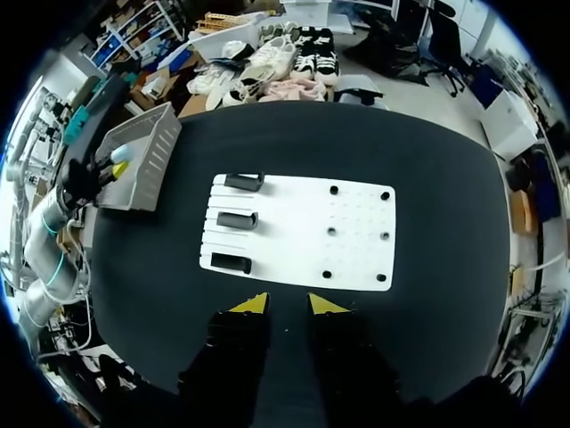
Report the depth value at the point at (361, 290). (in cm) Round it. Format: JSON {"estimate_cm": 24}
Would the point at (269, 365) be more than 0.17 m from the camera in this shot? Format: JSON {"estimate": true}
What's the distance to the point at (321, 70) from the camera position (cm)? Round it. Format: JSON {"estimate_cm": 56}
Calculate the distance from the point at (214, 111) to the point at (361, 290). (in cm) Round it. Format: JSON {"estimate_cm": 46}
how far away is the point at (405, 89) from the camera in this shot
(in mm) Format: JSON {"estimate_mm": 1156}
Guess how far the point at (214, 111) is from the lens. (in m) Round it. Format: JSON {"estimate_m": 0.35}
